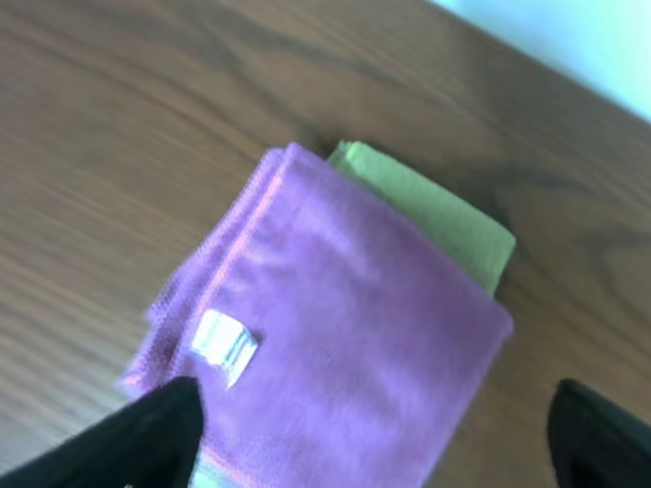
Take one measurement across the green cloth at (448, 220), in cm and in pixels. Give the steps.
Real size ≈ 11.4 cm
Opposite edges: (351, 142), (504, 266)
Size in the image = sqrt((504 - 351)^2 + (266 - 142)^2) = 197 px
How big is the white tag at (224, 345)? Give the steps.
Real size ≈ 3.0 cm
Opposite edges: (201, 322), (245, 366)
Size in the image = sqrt((245 - 201)^2 + (366 - 322)^2) = 62 px
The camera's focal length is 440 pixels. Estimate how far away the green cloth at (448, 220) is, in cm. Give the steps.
Distance from the camera = focal length * real size / size in the image = 440 * 11.4 / 197 = 25.5 cm
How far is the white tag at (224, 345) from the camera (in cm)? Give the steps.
Distance from the camera = focal length * real size / size in the image = 440 * 3.0 / 62 = 21.3 cm
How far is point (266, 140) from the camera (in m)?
0.273
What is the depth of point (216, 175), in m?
0.265
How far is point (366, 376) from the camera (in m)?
0.210
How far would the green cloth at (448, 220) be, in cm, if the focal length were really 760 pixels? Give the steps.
Distance from the camera = focal length * real size / size in the image = 760 * 11.4 / 197 = 44.0 cm
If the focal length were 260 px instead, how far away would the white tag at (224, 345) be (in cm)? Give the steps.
Distance from the camera = focal length * real size / size in the image = 260 * 3.0 / 62 = 12.6 cm
